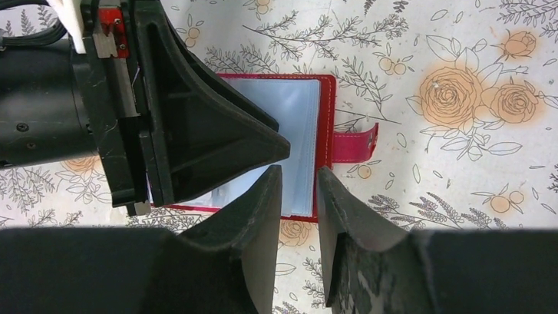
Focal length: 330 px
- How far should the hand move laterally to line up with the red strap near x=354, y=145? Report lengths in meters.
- Roughly 0.038 m right.
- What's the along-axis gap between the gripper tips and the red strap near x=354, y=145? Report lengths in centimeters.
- 5.8 cm ahead.
